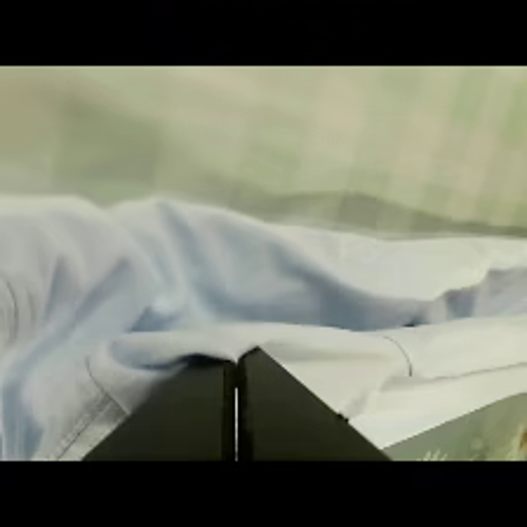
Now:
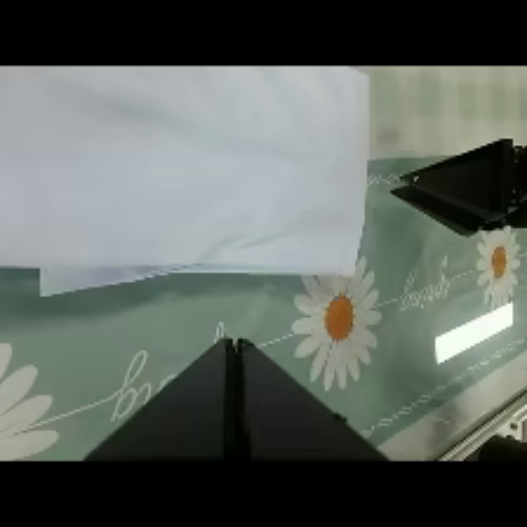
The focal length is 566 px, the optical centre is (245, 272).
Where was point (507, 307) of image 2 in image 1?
out of view
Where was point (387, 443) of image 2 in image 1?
out of view
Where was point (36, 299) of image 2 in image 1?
out of view
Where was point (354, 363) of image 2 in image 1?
out of view
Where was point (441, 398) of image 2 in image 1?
out of view
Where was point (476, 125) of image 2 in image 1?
out of view
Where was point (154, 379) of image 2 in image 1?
out of view
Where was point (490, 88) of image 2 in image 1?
out of view
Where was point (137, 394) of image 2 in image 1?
out of view
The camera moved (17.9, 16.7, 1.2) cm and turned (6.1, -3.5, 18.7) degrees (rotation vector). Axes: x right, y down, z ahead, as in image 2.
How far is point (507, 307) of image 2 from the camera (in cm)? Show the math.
In image 1: out of view, so can't triangulate
Depth ~ 70.5 cm
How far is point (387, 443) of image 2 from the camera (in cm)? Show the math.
In image 1: out of view, so can't triangulate
Depth ~ 53.0 cm
